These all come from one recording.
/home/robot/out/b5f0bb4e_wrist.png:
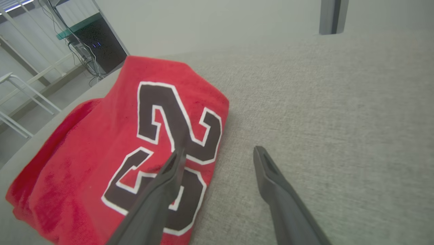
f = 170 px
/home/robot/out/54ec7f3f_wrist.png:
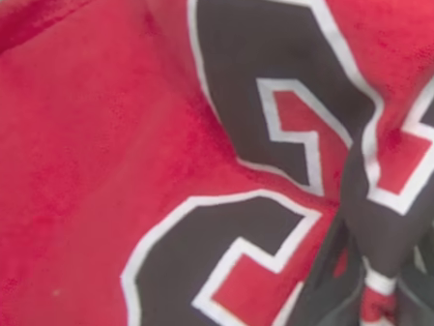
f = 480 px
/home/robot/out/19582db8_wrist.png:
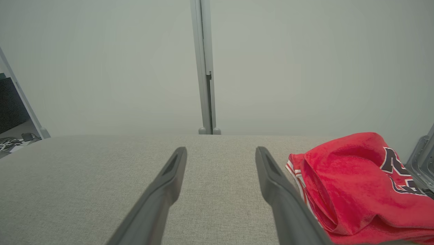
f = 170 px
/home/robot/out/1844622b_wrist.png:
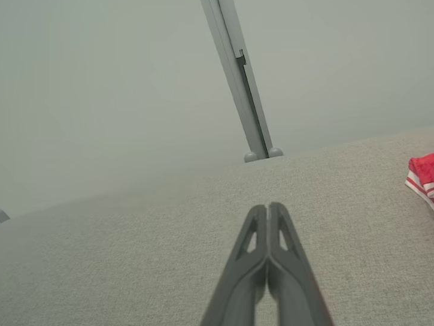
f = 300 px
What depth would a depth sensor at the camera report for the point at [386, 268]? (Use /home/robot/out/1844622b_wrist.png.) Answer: Around 22.1 cm
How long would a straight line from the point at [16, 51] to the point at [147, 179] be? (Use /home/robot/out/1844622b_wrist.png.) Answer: Around 47.1 cm
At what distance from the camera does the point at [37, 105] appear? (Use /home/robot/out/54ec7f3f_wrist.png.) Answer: Around 17.2 cm
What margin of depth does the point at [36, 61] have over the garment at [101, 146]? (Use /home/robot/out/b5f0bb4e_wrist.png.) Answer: Around 169.8 cm
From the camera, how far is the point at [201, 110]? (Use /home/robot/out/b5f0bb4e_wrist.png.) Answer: Around 11.9 cm
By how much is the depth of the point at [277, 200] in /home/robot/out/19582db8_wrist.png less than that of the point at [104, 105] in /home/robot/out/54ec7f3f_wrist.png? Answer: 8.6 cm
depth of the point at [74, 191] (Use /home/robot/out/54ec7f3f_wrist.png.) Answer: Around 15.4 cm
